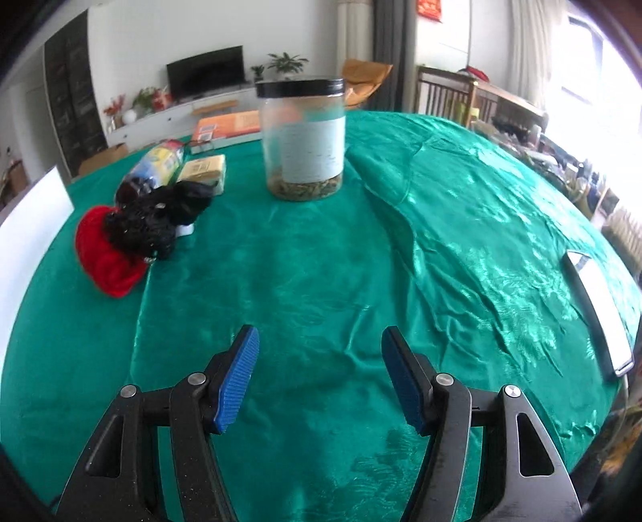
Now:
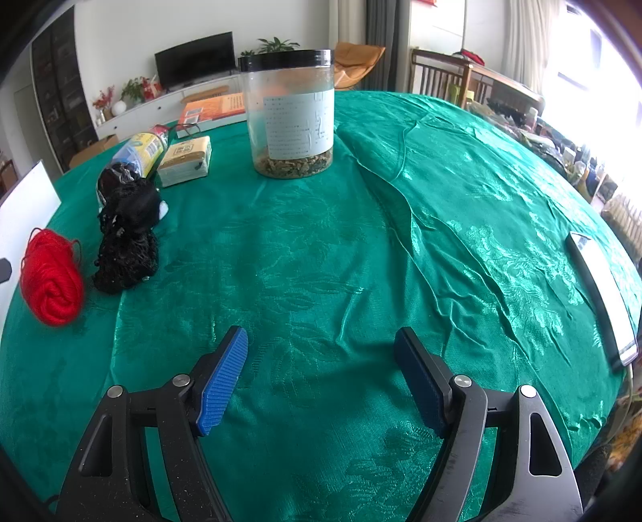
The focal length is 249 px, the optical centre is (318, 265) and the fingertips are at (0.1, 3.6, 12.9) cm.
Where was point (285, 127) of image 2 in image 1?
[299, 153]
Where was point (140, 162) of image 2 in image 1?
[158, 177]
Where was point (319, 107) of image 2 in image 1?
[331, 134]
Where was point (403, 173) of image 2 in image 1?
[407, 197]
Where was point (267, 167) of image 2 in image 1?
[280, 189]
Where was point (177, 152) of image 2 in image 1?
[194, 170]
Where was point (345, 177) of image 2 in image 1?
[354, 201]
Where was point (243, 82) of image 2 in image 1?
[258, 103]
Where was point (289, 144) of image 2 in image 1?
[302, 168]
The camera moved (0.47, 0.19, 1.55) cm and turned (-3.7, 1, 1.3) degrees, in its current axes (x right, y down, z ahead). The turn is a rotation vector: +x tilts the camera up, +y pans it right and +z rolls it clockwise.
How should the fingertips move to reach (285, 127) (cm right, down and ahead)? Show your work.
Same point in image 1: (299, 153)
Lens distortion: too large to triangulate
Estimated depth ≈ 18.2 cm
Right of the camera ≈ -2.7 cm
Down from the camera ≈ -11.4 cm
Offset = (right, down, depth) − fingertips = (-2.7, -11.4, 18.2) − (0.1, 3.6, 12.9) = (-2.8, -15.0, 5.3) cm
Between the fingers? no
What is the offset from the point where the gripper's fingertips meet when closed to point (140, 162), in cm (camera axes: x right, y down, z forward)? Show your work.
Same point in image 1: (158, 177)
Lens distortion: too large to triangulate
Estimated depth ≈ 19.4 cm
Right of the camera ≈ -18.6 cm
Down from the camera ≈ -10.8 cm
Offset = (right, down, depth) − fingertips = (-18.6, -10.8, 19.4) − (0.1, 3.6, 12.9) = (-18.7, -14.4, 6.5) cm
Between the fingers? no
